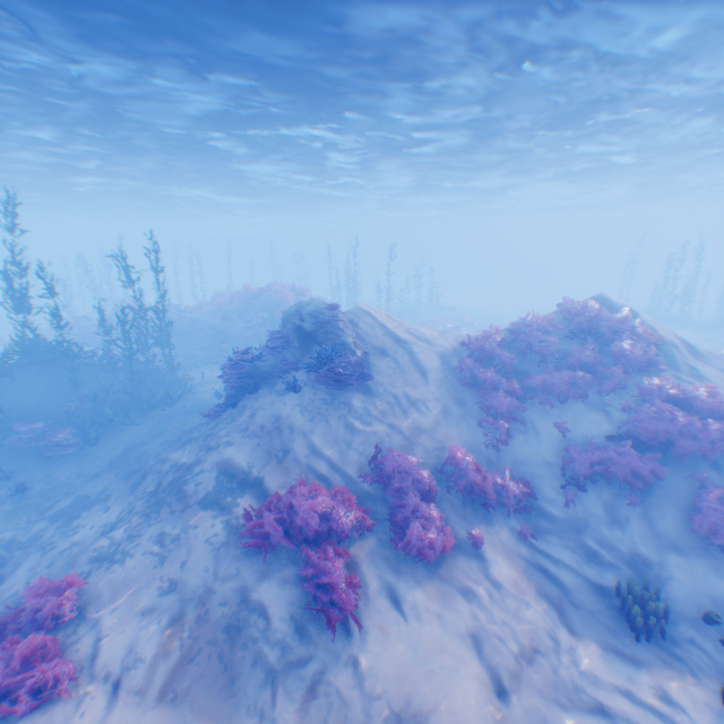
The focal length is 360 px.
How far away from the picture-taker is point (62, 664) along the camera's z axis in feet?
18.7

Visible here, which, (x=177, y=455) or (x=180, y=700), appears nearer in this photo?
(x=180, y=700)

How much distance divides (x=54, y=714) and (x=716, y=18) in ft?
71.3

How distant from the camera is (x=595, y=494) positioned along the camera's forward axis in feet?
31.3

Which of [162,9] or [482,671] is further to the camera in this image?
[162,9]

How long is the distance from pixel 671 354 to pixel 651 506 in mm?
6406

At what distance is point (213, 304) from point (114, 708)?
2561 centimetres

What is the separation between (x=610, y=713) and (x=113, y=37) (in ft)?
65.0

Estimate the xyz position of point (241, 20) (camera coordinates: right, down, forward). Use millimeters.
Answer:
(-3378, -9562, 10148)

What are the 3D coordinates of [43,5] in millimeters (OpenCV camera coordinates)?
(-8254, -9251, 9383)

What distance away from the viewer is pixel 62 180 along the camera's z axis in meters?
29.0

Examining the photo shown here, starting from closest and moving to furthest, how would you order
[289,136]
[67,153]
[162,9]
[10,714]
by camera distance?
[10,714] → [162,9] → [289,136] → [67,153]

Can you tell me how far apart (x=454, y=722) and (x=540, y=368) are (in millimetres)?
10154

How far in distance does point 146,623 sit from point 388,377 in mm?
8263

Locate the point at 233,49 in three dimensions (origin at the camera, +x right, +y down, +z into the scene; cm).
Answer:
(-408, -993, 1149)

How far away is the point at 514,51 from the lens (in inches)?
469

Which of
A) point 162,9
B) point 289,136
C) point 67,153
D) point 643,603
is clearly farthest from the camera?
point 67,153

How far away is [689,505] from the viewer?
8.61 metres

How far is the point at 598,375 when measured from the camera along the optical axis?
39.2 feet

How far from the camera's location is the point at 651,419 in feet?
32.4

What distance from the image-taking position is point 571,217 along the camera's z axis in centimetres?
6550

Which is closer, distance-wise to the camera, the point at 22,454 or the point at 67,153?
the point at 22,454

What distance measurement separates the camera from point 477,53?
39.4 feet
